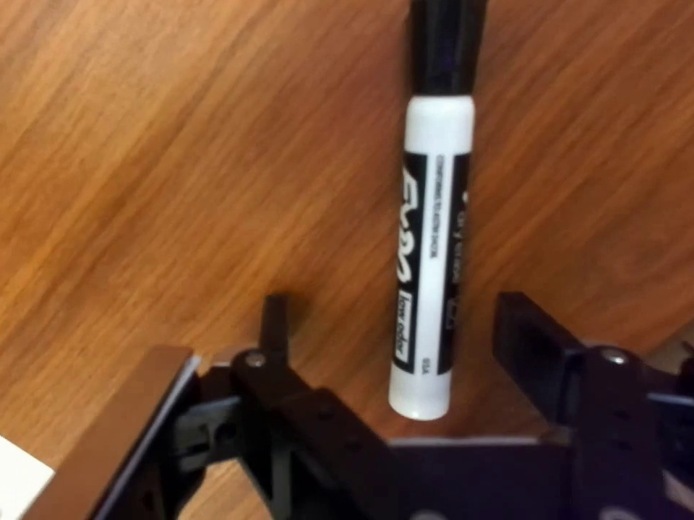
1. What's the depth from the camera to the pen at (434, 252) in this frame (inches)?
5.6 inches
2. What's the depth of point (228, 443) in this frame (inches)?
4.5 inches
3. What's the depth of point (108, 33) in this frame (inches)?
5.2 inches
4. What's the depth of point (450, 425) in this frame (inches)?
6.9 inches
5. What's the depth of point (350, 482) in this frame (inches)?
3.0 inches
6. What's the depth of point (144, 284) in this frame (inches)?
6.2 inches
